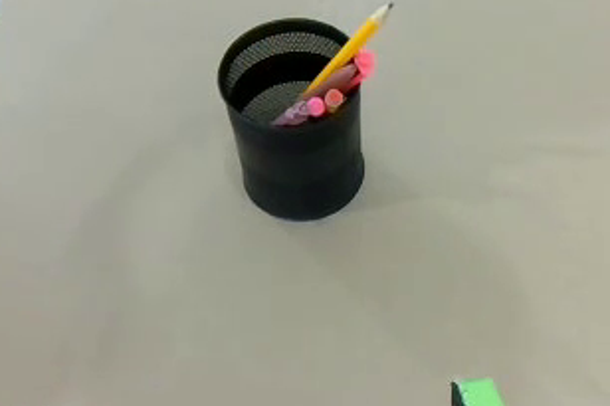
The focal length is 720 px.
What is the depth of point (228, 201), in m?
0.479
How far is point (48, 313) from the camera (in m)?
0.457
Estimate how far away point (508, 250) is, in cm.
42.8
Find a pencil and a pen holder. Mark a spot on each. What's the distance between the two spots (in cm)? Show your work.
Pencil: pixel (343, 56), depth ≈ 35.6 cm
Pen holder: pixel (304, 171), depth ≈ 41.8 cm
Gap in the image plane ≈ 5.7 cm
Depth gap = 41.8 - 35.6 = 6.2 cm
Distance = sqrt(gap in the image plane^2 + depth gap^2) = sqrt(5.7^2 + 6.2^2) = 8.4 cm
